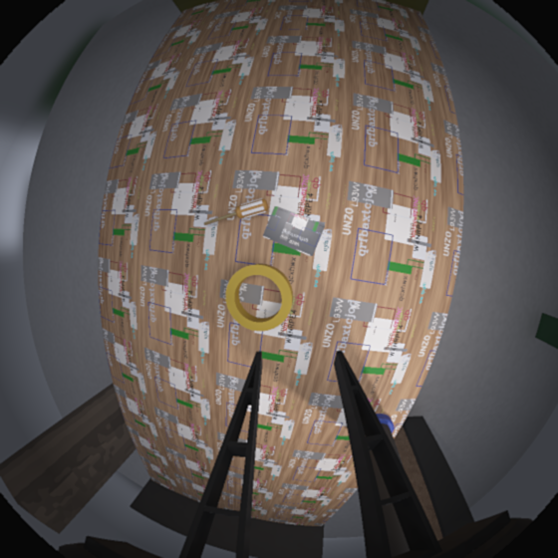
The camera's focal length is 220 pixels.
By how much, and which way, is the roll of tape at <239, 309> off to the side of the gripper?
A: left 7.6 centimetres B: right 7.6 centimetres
A
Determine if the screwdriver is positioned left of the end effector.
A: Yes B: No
A
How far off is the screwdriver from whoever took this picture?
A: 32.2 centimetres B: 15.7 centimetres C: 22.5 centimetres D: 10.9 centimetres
A
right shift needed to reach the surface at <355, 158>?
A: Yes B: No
A
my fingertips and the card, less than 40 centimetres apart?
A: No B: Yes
B
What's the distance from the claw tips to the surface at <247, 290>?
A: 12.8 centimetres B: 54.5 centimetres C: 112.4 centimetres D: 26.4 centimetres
D
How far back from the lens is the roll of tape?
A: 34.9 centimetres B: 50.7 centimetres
A
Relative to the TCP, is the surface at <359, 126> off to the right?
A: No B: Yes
B
